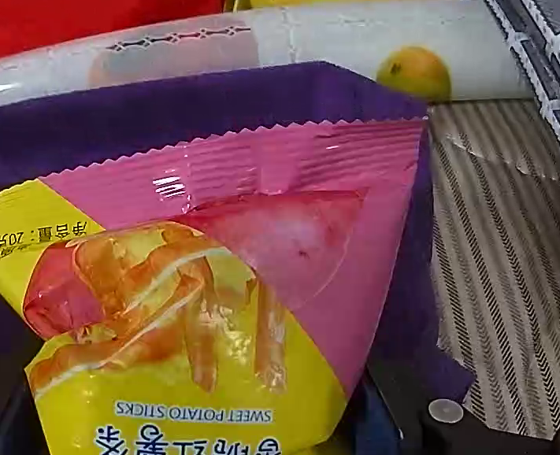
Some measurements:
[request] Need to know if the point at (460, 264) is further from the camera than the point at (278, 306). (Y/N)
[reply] Y
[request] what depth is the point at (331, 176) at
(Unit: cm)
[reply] About 9.4 centimeters from the camera.
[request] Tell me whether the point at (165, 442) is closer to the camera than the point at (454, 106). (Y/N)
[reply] Y
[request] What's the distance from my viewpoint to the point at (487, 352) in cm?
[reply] About 16.7 centimeters.
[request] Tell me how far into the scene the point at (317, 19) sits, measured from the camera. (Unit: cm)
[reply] Close to 22.5 centimeters.
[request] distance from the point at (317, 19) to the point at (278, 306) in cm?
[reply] It's about 18.5 centimeters.
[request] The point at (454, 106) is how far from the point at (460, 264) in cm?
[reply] I get 10.0 centimeters.
